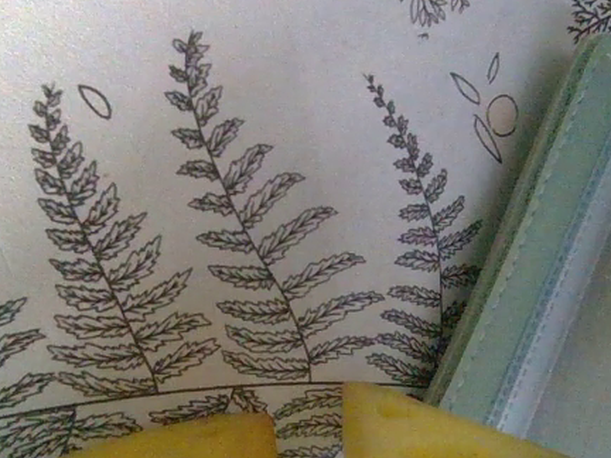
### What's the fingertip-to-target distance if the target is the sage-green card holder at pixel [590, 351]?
Approximately 2.3 inches.

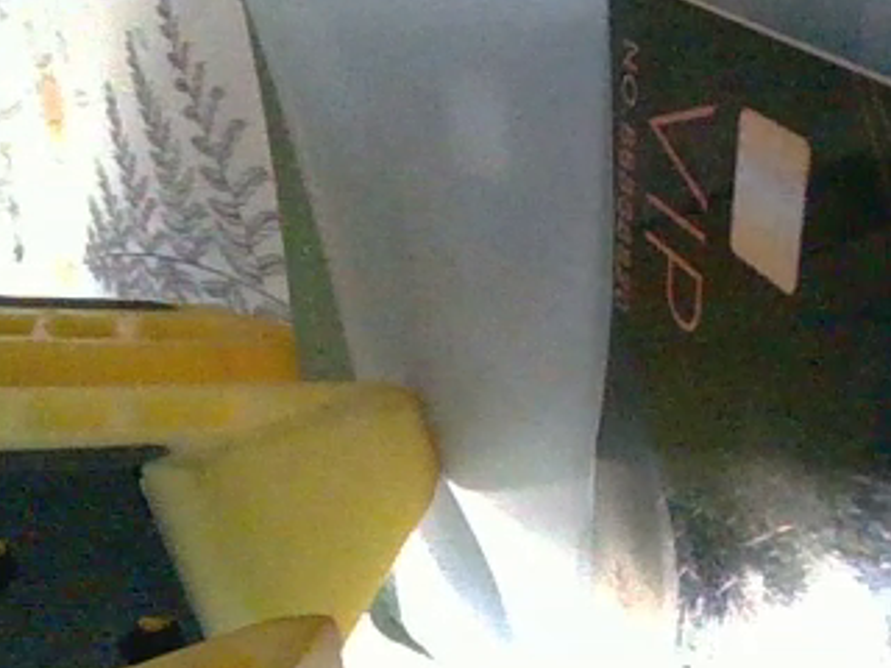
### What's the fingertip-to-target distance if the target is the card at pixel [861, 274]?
Approximately 1.7 inches.

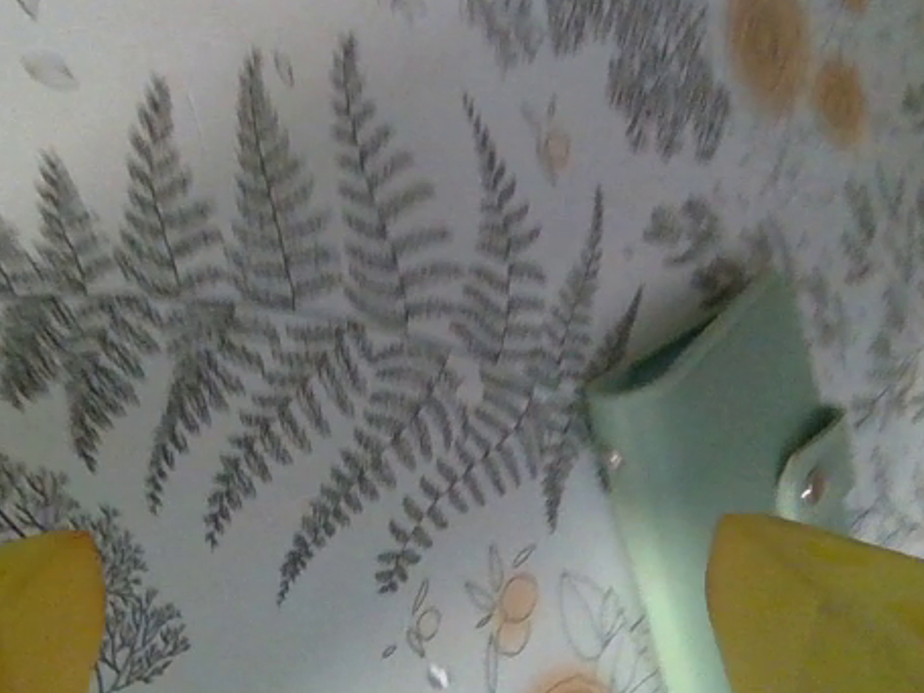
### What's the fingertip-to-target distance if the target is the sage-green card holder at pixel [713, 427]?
Approximately 4.5 inches.

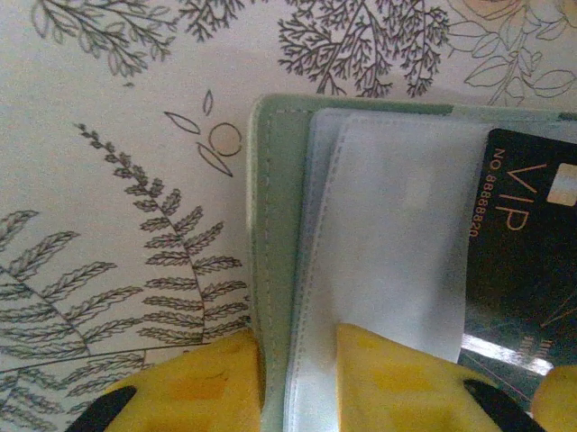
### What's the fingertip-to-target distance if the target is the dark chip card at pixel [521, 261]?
Approximately 2.9 inches.

